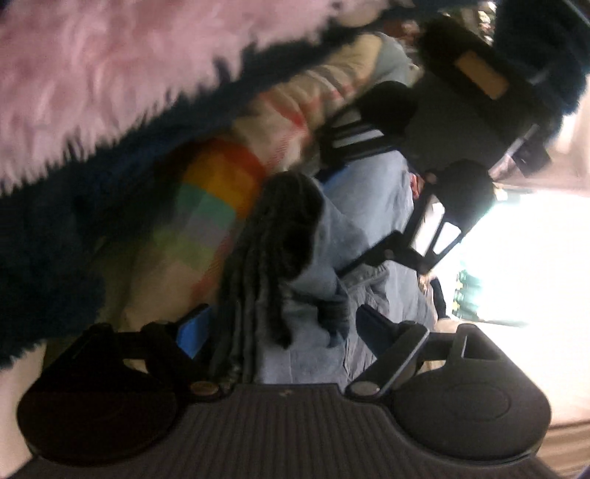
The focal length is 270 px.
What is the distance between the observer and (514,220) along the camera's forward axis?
1.944 m

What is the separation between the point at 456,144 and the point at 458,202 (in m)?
0.040

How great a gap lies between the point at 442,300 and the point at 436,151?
2133mm

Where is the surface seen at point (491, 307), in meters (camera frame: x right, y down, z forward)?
(1.641, 0.527, 1.669)

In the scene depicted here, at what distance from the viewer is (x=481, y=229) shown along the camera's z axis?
209.2 centimetres

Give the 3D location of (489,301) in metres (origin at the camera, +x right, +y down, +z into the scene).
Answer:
(1.647, 0.482, 1.704)

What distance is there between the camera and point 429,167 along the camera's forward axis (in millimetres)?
180

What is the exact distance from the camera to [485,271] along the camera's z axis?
1863mm

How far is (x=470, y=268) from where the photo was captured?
194.6cm

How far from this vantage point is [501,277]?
1756 mm

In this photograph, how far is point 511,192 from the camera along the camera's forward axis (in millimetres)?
2107

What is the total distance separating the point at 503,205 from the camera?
2.089m

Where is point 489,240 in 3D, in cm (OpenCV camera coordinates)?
(187.3, -0.8, 198.6)

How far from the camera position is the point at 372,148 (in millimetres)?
215

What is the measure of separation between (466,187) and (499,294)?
89.88 inches
